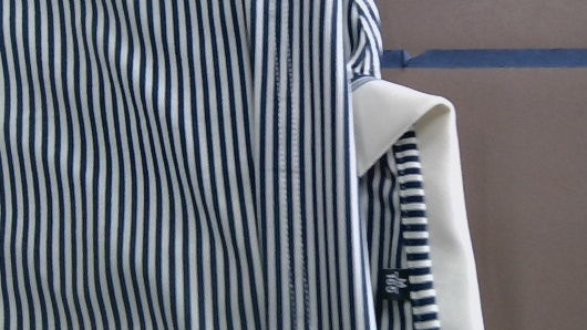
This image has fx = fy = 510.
Verify: width of the small size label > 2.7 centimetres?
Answer: No.
